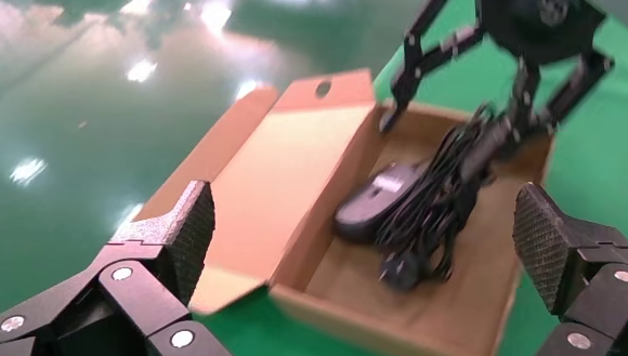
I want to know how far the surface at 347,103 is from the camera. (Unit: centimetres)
Close to 55.8 cm.

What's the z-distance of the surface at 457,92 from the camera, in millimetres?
Around 548 mm.

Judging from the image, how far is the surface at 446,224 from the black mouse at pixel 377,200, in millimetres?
About 70 mm apart.

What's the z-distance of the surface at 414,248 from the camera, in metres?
It's 0.386 m away.

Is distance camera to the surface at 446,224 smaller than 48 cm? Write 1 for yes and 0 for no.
1

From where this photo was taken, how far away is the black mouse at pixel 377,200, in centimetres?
42.6 cm.

